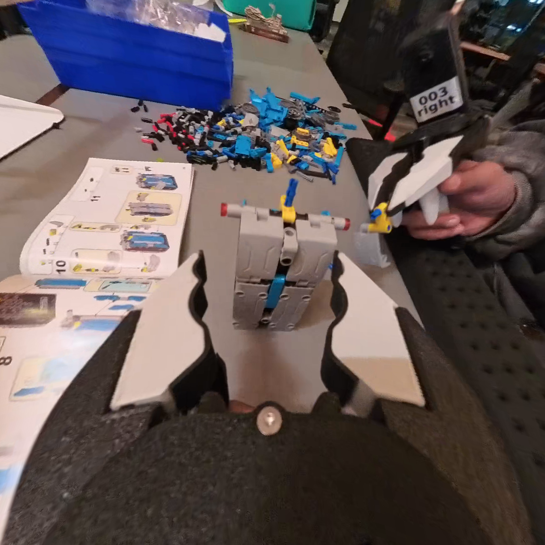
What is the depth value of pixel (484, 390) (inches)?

~7.7 inches

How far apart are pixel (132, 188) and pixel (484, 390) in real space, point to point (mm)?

~415 millimeters

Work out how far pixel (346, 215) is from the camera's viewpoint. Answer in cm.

~33.1 centimeters

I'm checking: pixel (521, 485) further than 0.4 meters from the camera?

no

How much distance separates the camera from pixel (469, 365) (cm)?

~20.8 centimeters

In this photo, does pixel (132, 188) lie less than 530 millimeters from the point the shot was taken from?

yes

